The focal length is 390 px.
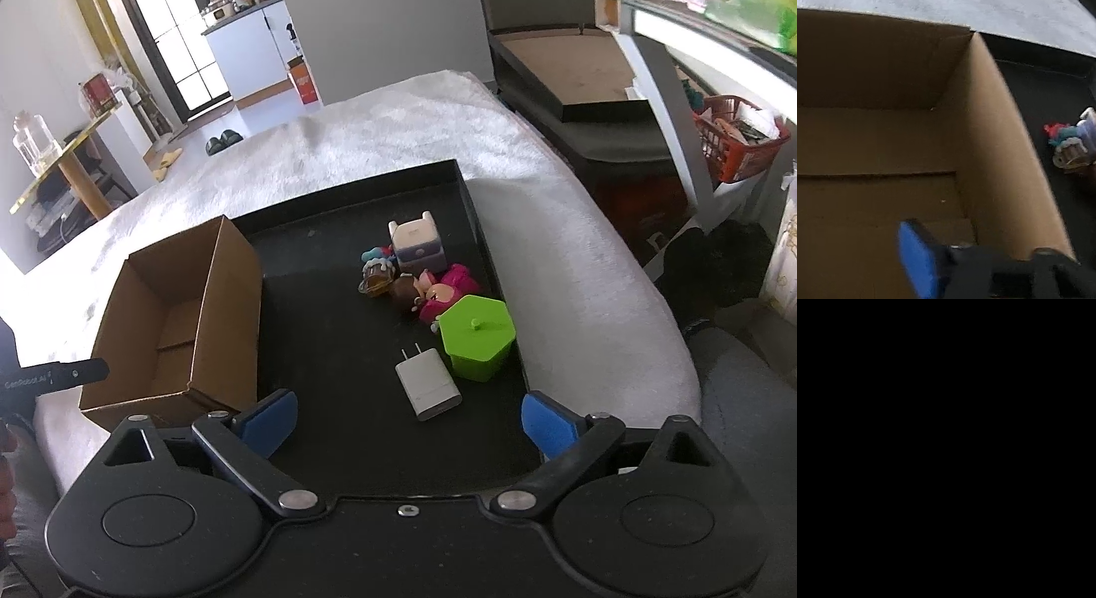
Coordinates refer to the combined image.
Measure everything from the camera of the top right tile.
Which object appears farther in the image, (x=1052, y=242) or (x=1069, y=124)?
(x=1069, y=124)

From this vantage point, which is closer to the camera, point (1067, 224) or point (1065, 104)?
point (1067, 224)

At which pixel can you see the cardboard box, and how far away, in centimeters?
[884, 162], 30.0 centimeters

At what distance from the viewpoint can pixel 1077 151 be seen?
1.234 feet

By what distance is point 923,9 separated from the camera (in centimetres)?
49.0

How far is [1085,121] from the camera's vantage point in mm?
399

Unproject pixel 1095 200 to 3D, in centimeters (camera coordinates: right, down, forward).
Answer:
(15.8, 5.2, 38.3)

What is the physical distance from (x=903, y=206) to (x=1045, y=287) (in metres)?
0.209

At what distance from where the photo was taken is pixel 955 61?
0.308 meters

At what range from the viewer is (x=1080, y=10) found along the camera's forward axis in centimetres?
63.6

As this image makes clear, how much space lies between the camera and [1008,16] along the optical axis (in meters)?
0.547

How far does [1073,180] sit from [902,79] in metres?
0.204

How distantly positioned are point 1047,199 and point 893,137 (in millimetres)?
144

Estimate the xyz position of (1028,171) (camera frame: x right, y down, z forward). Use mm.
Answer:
(53, 14, 245)

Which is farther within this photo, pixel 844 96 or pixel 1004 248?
pixel 844 96

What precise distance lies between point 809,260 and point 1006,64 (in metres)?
0.320

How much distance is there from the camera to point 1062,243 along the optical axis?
212mm

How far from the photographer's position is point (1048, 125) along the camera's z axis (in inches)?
16.13
